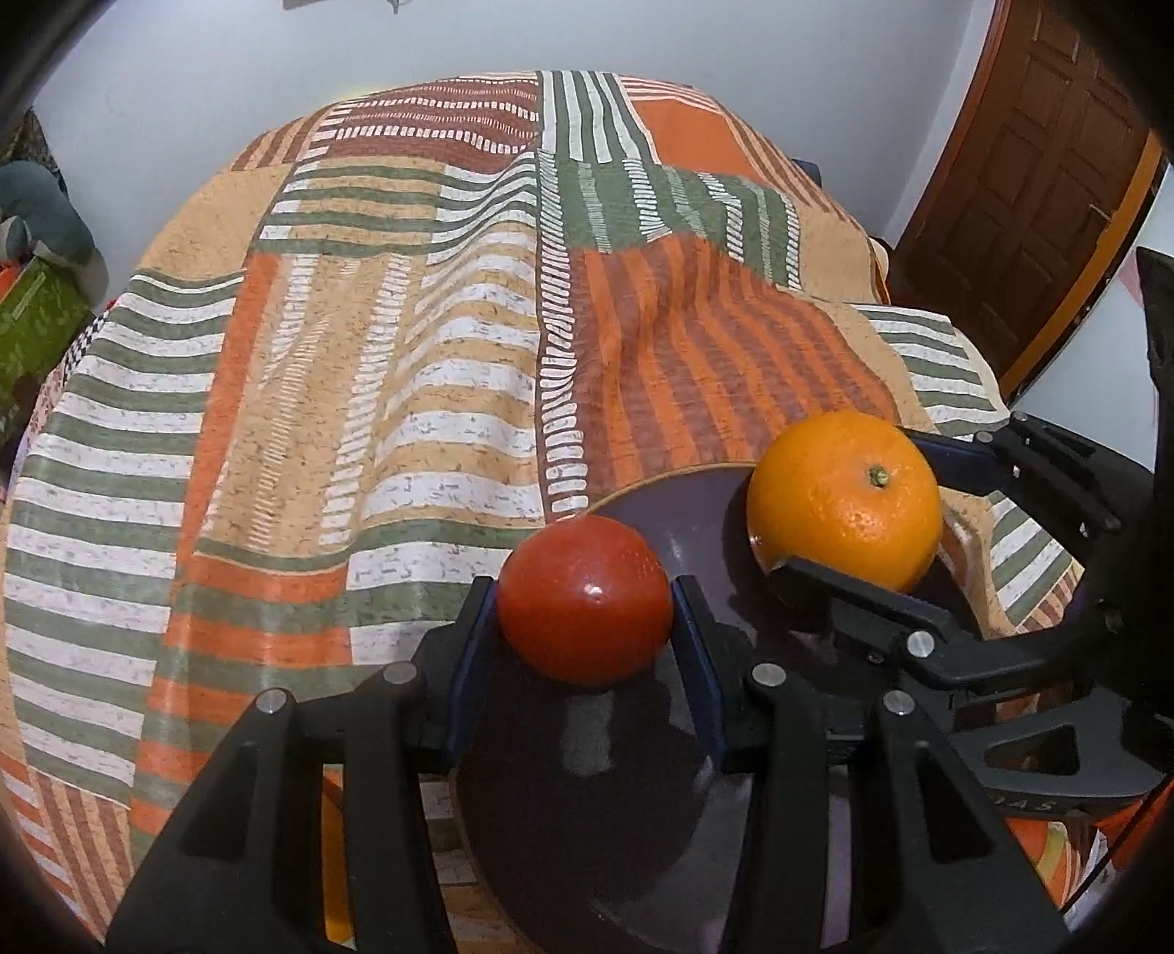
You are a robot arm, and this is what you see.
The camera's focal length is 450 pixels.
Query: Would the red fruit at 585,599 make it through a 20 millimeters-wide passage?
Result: no
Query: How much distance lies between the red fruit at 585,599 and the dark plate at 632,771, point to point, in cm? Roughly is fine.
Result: 6 centimeters
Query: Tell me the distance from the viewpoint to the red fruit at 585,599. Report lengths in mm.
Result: 93 millimeters
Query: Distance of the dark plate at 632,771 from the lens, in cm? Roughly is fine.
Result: 11 centimeters
